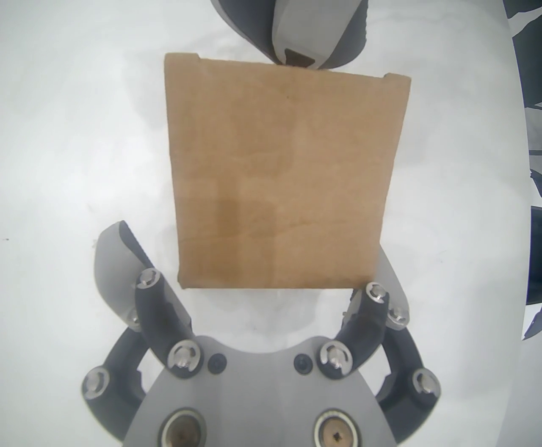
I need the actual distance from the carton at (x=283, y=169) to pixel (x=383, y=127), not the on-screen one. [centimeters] about 3.8 cm
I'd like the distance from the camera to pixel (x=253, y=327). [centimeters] about 16.0 cm
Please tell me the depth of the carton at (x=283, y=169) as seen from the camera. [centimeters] about 7.0 cm
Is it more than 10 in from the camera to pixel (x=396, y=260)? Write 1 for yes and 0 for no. 0
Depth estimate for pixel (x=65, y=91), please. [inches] about 6.0 in
